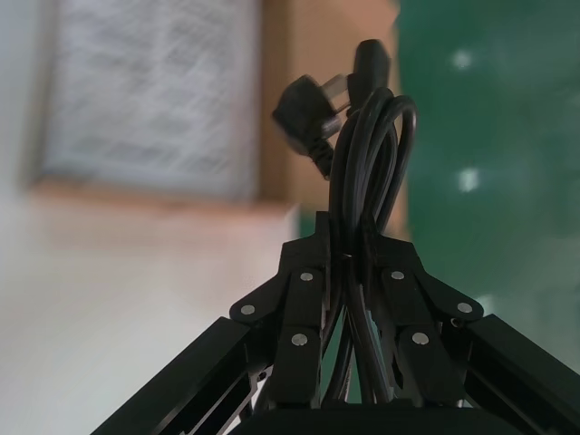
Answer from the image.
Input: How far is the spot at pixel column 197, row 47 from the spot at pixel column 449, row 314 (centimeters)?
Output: 31.9
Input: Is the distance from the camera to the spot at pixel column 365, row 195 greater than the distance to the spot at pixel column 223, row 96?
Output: no
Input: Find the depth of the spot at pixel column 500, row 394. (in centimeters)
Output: 8.2
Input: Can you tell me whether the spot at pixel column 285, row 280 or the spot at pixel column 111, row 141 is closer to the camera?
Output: spot at pixel column 285, row 280
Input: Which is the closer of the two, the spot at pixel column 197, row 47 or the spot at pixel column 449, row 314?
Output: spot at pixel column 449, row 314
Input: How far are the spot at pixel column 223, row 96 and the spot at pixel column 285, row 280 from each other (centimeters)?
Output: 27.5
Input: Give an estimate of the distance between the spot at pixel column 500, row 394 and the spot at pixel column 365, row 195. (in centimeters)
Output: 8.2
